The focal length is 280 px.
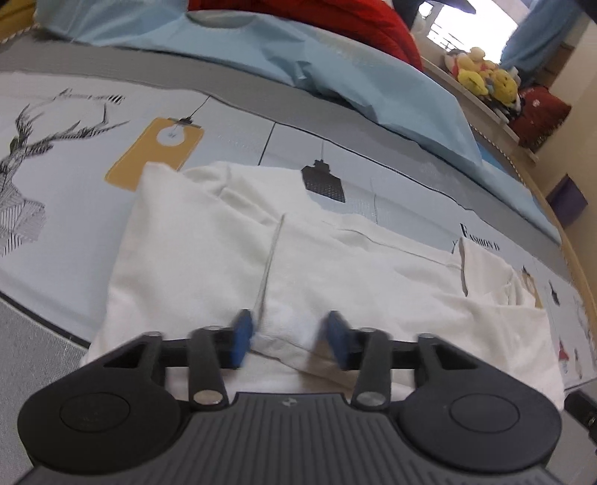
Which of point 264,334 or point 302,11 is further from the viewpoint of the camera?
point 302,11

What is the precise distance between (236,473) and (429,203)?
1.297 feet

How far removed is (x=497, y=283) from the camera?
0.926ft

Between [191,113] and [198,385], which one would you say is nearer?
[198,385]

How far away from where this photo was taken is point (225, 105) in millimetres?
319

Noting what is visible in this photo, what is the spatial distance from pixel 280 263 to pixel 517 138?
1.435m

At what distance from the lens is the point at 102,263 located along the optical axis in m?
0.155

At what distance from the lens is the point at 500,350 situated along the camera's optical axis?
182mm

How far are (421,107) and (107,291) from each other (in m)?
0.582

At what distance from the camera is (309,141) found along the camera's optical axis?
0.333m

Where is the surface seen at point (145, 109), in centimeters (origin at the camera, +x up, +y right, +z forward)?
(16.5, -17.1, 26.1)

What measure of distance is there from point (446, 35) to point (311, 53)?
172.9 cm

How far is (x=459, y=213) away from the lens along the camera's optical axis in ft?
1.262

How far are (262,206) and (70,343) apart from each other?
6.55 inches

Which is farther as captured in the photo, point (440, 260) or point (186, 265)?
point (440, 260)

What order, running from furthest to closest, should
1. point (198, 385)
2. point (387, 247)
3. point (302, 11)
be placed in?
point (302, 11)
point (387, 247)
point (198, 385)

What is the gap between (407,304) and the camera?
0.600 ft

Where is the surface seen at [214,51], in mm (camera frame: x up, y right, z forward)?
(369, -143, 405)

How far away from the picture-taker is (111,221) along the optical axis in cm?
17.4

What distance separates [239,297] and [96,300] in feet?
0.306

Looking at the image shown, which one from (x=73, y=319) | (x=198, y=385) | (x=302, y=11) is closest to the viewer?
(x=198, y=385)

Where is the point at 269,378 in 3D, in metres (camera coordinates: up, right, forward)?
(-0.071, -0.012, 0.143)

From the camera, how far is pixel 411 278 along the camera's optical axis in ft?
0.833
